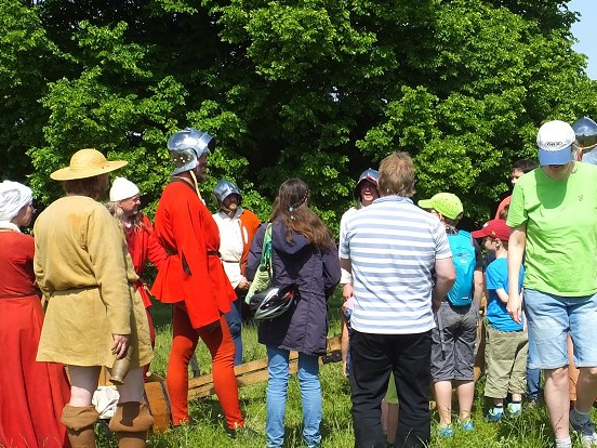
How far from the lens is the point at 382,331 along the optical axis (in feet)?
17.1

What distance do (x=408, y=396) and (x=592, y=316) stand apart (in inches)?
51.2

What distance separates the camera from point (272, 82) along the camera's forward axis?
55.1 feet

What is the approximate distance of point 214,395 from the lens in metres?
8.39

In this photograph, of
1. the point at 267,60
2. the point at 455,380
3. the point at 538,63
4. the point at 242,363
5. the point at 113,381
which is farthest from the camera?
the point at 538,63

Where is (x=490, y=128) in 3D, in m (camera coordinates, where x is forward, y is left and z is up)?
(16.75, -3.71, 1.84)

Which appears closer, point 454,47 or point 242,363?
point 242,363

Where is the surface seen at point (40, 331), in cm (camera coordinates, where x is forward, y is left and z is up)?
(613, 178, -75)

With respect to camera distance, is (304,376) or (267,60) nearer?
(304,376)

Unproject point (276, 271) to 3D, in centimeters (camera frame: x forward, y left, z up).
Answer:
(615, 15, -33)

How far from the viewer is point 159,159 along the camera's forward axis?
1594 centimetres

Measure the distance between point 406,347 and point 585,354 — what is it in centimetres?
120

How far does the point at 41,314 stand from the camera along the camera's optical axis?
625cm

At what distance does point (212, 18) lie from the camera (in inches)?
701

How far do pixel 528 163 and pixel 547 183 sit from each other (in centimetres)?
225

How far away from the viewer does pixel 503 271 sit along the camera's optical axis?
7258 mm

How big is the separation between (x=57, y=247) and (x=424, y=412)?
8.15ft

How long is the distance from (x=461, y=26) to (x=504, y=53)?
3.93 feet

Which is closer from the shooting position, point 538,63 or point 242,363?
point 242,363

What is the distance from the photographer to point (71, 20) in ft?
59.8

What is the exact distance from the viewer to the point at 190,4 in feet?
55.3

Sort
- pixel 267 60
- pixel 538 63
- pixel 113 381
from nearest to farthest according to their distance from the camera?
pixel 113 381, pixel 267 60, pixel 538 63

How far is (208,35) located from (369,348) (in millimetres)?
13785
